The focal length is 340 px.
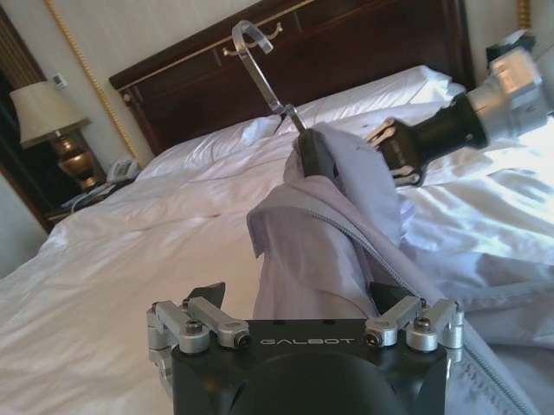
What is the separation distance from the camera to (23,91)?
208.9 centimetres

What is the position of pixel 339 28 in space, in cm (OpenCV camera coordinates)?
(28.9, -87.1, 161.2)

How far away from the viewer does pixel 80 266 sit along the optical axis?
3.528 feet

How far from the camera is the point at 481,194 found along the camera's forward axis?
0.626 meters

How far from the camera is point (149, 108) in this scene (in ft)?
7.114

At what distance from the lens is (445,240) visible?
1.836ft

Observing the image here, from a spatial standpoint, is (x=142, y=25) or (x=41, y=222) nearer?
(x=142, y=25)

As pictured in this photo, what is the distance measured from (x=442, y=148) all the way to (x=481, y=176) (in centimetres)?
35.1

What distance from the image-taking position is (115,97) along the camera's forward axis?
226.7cm

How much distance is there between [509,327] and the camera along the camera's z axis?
37.2 centimetres

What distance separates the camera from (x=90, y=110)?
7.846 ft

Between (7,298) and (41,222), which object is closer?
(7,298)

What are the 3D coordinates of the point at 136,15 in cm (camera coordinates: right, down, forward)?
(-81.8, -113.0, 193.8)

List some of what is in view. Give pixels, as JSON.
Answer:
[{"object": "clothes hanger", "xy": [310, 153]}]

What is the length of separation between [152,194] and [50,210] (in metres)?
2.557

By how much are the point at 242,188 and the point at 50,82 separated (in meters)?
2.206

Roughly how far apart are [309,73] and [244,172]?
0.929 m

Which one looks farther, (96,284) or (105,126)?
(105,126)
